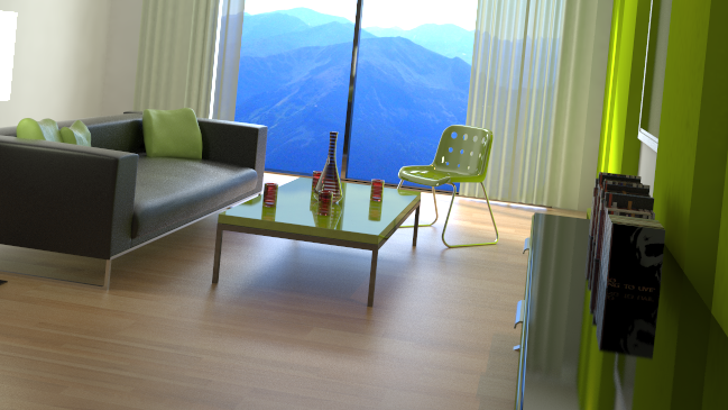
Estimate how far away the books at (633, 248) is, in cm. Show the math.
Opposite edges: (611, 211), (611, 277)
Physical span ≈ 20.8 cm
Span in the image = 277 - 211 = 66 px
Focal length ≈ 990 px
Depth = focal length · physical span / span in the image = 990 · 20.8 / 66 = 312.0 cm
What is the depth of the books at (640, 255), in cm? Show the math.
Opposite edges: (637, 226), (637, 288)
Physical span ≈ 18.5 cm
Span in the image = 288 - 226 = 62 px
Depth = focal length · physical span / span in the image = 990 · 18.5 / 62 = 295.4 cm
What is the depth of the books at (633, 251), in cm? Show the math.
Opposite edges: (629, 222), (629, 282)
Physical span ≈ 18.4 cm
Span in the image = 282 - 222 = 60 px
Depth = focal length · physical span / span in the image = 990 · 18.4 / 60 = 303.6 cm
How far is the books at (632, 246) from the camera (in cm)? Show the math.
Opposite edges: (630, 222), (630, 281)
Physical span ≈ 18.3 cm
Span in the image = 281 - 222 = 59 px
Depth = focal length · physical span / span in the image = 990 · 18.3 / 59 = 307.1 cm
